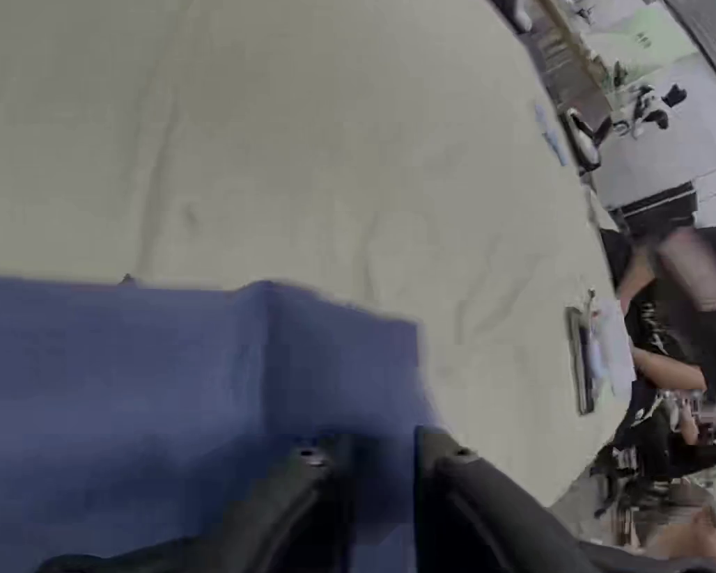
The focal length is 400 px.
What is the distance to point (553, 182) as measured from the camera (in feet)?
2.171

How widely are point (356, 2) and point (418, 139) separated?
0.560 feet

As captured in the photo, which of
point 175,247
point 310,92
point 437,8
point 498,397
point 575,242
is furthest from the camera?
point 575,242

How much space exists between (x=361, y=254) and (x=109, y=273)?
146mm

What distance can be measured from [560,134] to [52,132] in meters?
1.123

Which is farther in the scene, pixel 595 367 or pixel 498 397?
pixel 595 367

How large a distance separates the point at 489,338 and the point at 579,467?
269 mm

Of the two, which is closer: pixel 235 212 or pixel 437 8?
pixel 235 212

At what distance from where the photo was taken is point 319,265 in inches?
8.48

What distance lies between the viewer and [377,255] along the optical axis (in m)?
0.253

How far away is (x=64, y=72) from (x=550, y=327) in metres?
0.503

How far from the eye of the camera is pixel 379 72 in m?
0.324

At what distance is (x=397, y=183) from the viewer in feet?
0.951

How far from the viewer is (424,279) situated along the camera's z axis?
281 millimetres

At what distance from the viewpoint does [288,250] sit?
0.666 feet

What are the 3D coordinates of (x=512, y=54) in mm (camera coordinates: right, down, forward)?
(393, -589, 844)

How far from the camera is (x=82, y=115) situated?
0.138 meters

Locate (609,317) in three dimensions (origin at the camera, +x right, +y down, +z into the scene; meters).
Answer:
(0.516, 0.073, 0.712)

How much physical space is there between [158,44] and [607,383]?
2.453 ft

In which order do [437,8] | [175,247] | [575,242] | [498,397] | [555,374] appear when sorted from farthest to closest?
[575,242] > [437,8] > [555,374] > [498,397] > [175,247]

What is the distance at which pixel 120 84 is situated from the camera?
0.153m

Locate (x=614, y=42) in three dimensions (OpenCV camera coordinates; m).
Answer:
(3.364, -3.177, 3.803)

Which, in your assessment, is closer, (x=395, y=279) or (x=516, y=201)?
(x=395, y=279)
